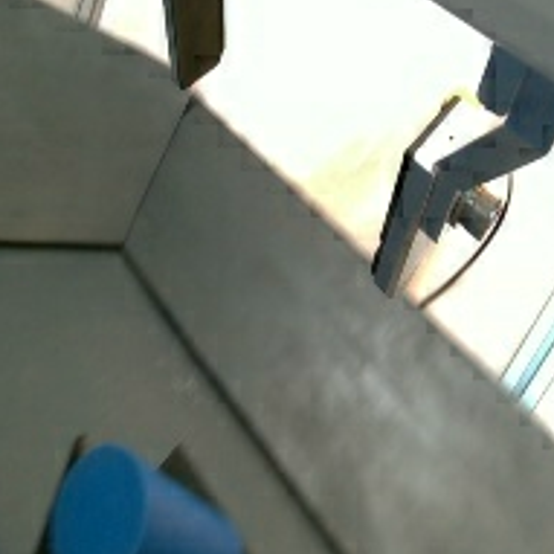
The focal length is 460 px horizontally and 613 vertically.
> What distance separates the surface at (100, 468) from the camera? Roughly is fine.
18cm, roughly.
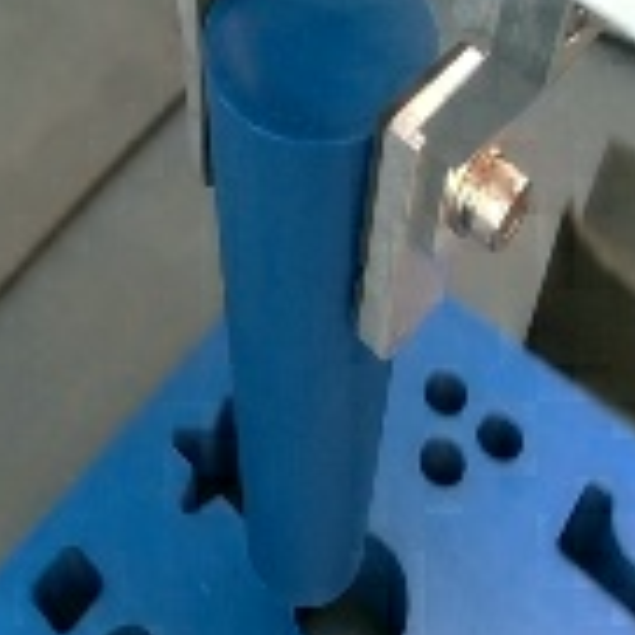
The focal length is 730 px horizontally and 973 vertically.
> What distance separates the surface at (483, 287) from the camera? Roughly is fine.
41cm, roughly.
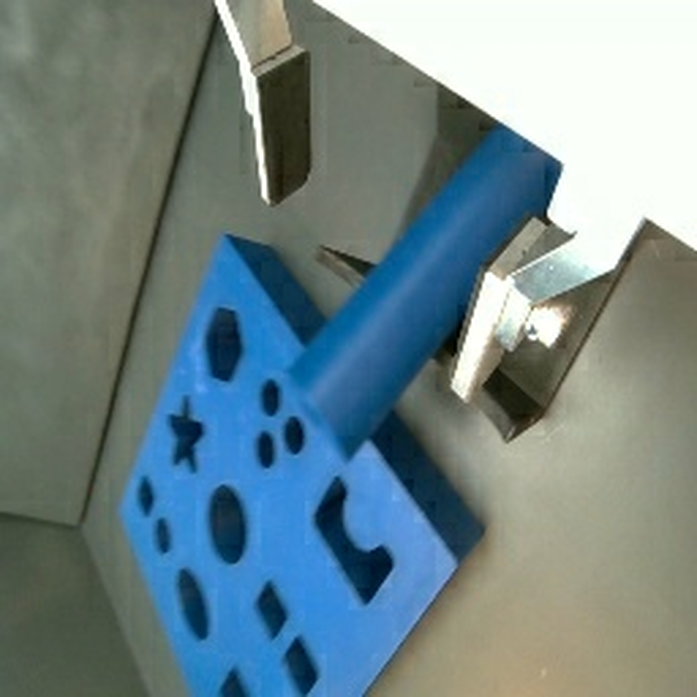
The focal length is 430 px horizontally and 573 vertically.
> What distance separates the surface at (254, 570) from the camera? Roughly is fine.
29cm, roughly.
